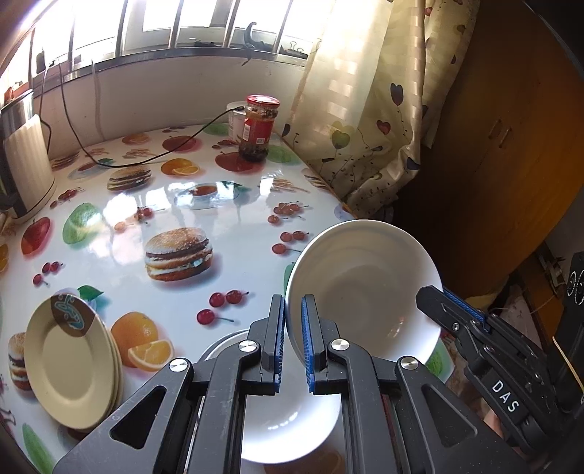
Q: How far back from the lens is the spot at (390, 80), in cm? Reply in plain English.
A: About 43.0 centimeters.
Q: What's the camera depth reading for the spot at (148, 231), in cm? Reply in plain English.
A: That's 27.4 centimeters.
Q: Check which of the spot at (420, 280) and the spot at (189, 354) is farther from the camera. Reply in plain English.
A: That would be the spot at (189, 354).
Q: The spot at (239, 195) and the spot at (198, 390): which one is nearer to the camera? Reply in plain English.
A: That's the spot at (198, 390).
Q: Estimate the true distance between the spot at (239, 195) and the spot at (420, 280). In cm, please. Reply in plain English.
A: They're about 30.7 centimeters apart.
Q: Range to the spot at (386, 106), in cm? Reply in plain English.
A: Estimated at 51.1 centimeters.
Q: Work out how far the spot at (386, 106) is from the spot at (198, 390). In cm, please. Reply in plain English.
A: 70.4 centimeters
